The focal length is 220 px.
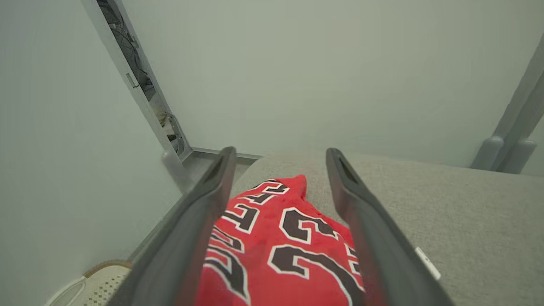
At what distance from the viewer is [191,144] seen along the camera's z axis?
88.7cm

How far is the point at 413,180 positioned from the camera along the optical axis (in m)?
0.268

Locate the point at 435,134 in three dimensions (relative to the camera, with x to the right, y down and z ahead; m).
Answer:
(0.404, -0.045, 0.522)

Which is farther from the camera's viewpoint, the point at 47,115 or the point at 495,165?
the point at 495,165

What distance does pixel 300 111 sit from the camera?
0.613 m

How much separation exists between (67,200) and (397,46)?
2.398ft

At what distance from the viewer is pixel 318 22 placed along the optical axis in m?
0.453

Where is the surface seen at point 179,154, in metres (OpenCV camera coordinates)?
(-0.363, 0.004, 0.865)

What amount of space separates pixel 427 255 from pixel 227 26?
1.918ft

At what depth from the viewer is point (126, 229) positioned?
545 mm

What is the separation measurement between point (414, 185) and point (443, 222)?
0.053m

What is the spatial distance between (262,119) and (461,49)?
1.627ft

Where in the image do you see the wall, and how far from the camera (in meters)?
[301,70], 0.535 meters

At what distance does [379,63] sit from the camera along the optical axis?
46.4 cm

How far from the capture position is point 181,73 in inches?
26.40

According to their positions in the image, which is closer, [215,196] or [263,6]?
[215,196]

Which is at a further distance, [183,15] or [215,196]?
[183,15]

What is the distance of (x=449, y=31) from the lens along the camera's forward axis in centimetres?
38.5
